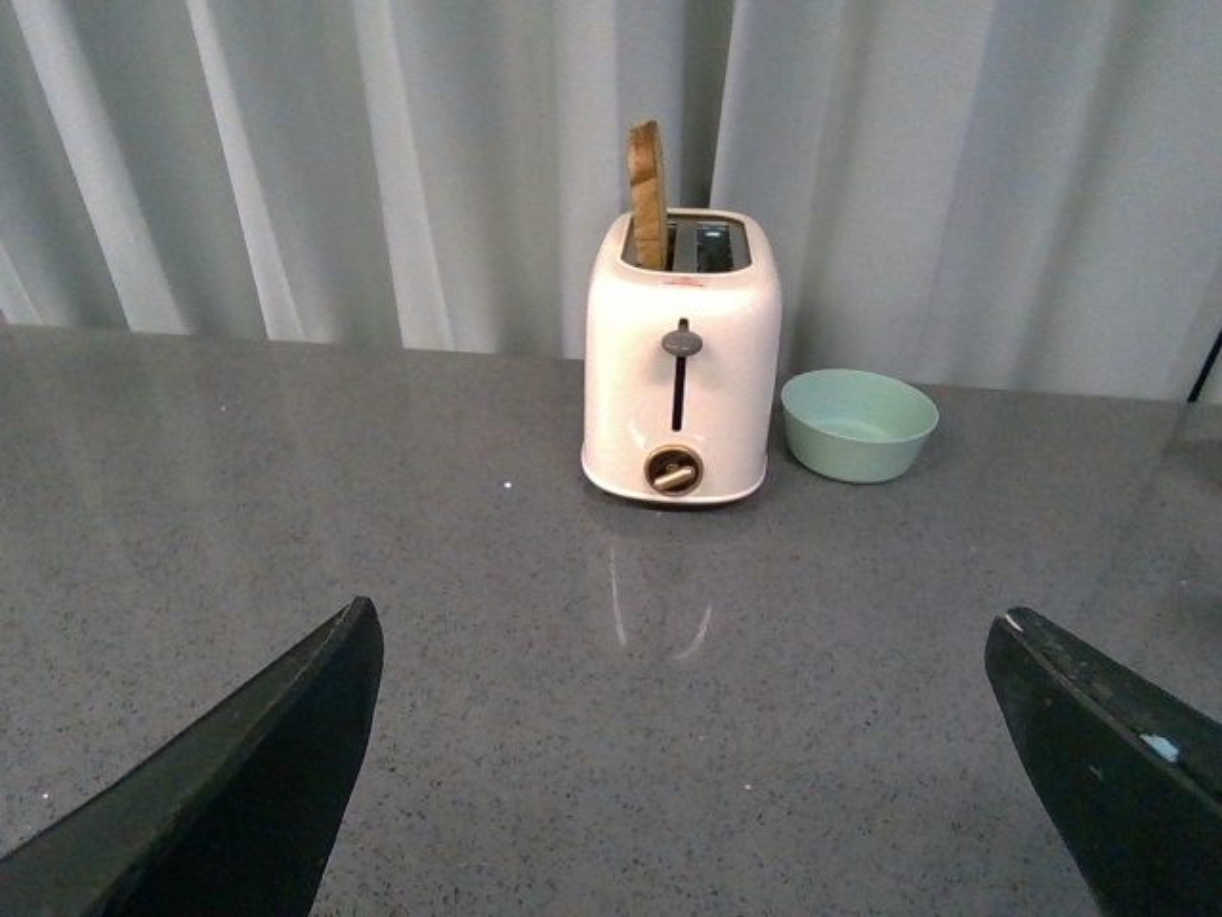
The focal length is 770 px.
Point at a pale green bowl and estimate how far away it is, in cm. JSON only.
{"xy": [863, 447], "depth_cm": 55.3}
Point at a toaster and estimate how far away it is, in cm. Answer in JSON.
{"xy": [684, 335], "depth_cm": 45.1}
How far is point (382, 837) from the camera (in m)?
0.334
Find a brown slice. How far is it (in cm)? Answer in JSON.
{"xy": [646, 186], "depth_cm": 50.2}
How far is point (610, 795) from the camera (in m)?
0.353
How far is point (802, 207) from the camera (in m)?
0.678
